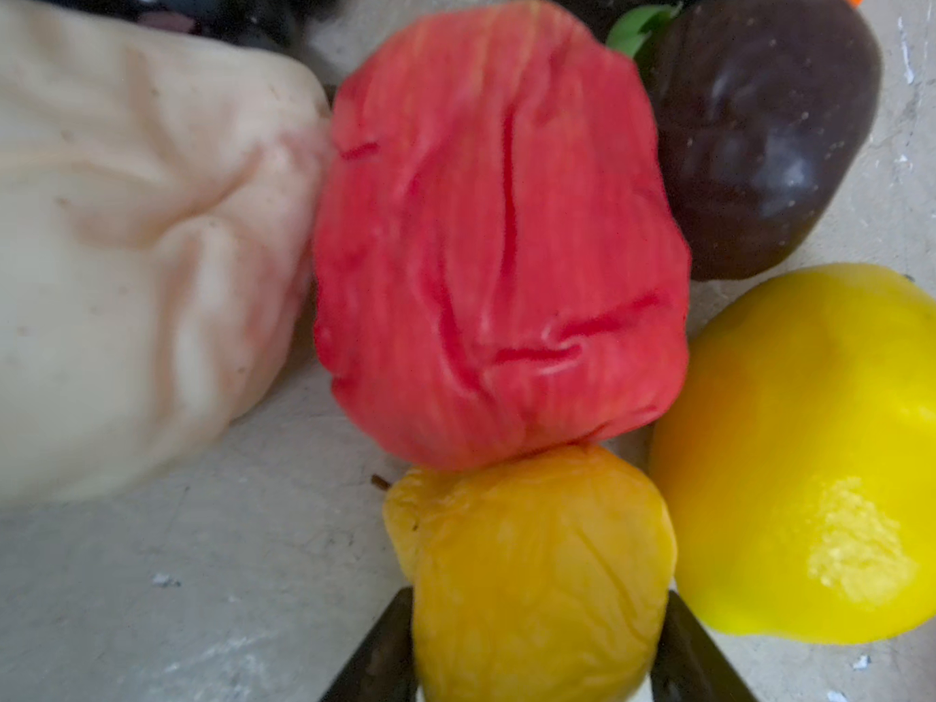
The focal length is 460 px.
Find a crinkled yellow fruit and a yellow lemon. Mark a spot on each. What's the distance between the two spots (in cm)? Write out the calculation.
Crinkled yellow fruit: pixel (537, 543), depth ≈ 7.0 cm
Yellow lemon: pixel (836, 453), depth ≈ 8.2 cm
Gap in the image plane ≈ 5.5 cm
Depth gap = 8.2 − 7.0 = 1.2 cm
Straight-line distance = √(gap in the image plane² + depth gap²) = √(5.5² + 1.2²) = 5.6 cm
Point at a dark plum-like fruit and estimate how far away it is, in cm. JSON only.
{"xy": [764, 67], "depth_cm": 8.5}
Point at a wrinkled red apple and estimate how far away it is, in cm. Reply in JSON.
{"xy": [500, 252], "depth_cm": 5.6}
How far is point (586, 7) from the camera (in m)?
0.120
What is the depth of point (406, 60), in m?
0.063
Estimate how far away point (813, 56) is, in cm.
8.7
